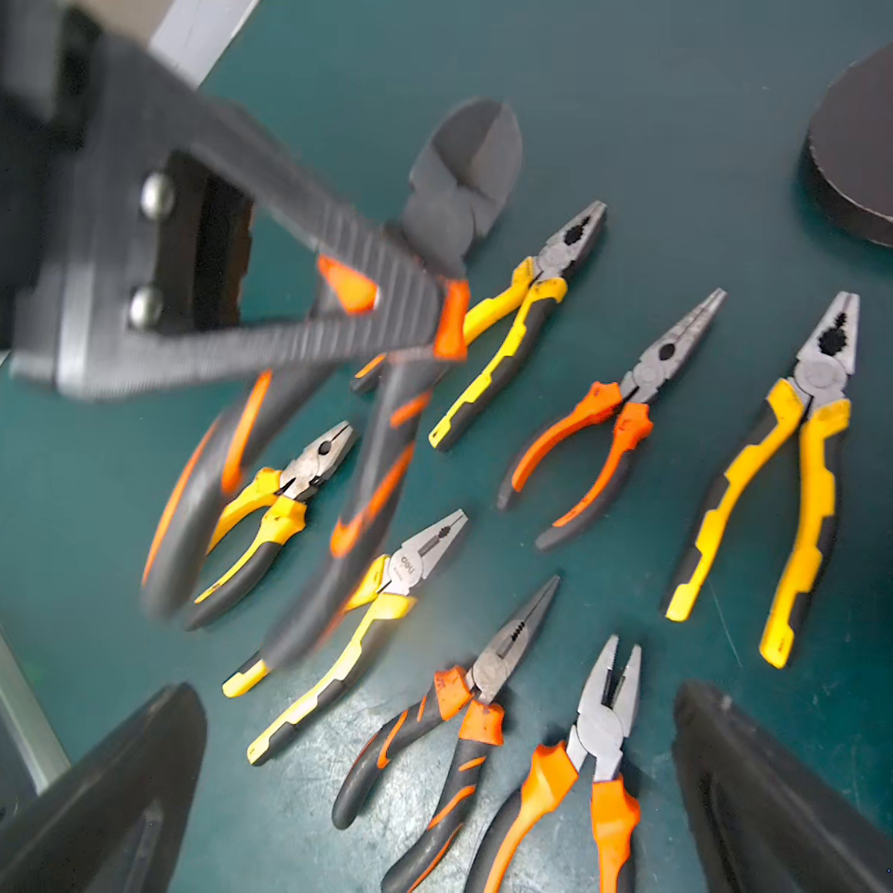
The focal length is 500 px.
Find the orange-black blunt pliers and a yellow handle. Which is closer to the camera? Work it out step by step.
Orange-black blunt pliers: pixel (670, 351), depth ~ 28.1 cm
Yellow handle: pixel (828, 420), depth ~ 23.8 cm
Depths: 23.8 < 28.1
Answer: yellow handle
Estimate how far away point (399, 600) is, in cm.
28.8
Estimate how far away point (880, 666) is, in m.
0.21
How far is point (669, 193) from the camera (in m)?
0.32
